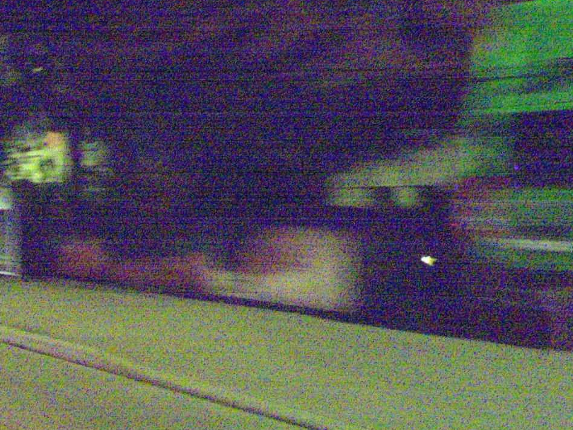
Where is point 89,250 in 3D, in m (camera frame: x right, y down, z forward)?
(-3.15, 0.57, 9.39)

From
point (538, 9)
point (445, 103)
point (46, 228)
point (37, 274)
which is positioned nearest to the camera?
point (538, 9)

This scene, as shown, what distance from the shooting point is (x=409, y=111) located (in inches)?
315

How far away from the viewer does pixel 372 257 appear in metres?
7.44

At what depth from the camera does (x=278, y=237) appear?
7448 millimetres

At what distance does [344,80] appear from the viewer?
618 cm

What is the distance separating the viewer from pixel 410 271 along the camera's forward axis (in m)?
8.44

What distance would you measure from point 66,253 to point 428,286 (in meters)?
5.68

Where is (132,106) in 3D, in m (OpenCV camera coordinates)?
(-2.64, -1.81, 10.03)

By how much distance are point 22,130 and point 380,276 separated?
7203mm

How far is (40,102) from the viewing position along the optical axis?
10.9 metres

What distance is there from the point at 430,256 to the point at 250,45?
14.8 feet

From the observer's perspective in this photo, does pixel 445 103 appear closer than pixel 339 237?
No

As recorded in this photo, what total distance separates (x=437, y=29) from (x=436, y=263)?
3729mm

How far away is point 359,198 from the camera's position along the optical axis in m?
16.0

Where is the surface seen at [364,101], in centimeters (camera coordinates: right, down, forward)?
(95, -137, 767)

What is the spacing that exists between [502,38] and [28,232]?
961 cm

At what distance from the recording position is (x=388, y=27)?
526cm

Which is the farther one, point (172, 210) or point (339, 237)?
point (172, 210)

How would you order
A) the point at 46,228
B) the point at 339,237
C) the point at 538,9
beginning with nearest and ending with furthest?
1. the point at 538,9
2. the point at 339,237
3. the point at 46,228

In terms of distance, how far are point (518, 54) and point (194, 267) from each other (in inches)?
181

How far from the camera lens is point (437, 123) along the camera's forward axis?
868 cm

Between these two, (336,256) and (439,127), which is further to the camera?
(439,127)
